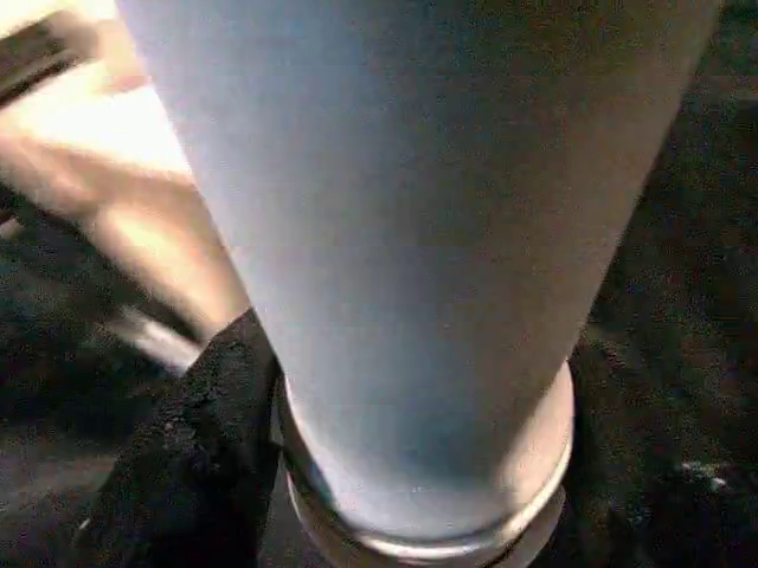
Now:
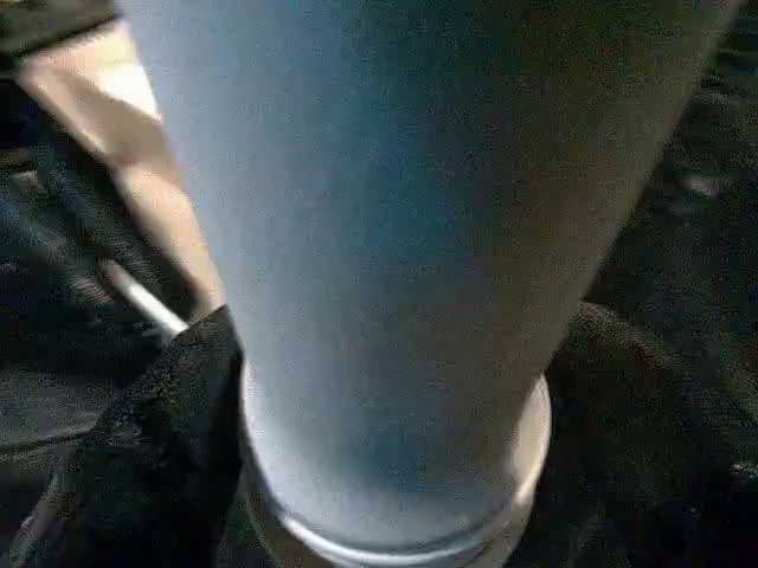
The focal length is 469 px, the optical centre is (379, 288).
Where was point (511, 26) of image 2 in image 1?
on the gripper
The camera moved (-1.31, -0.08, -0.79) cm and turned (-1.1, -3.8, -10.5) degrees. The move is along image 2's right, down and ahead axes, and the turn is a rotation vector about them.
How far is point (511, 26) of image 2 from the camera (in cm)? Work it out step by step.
In image 1: it moves with the camera, so can't triangulate
Depth by eye ≈ 3.3 cm
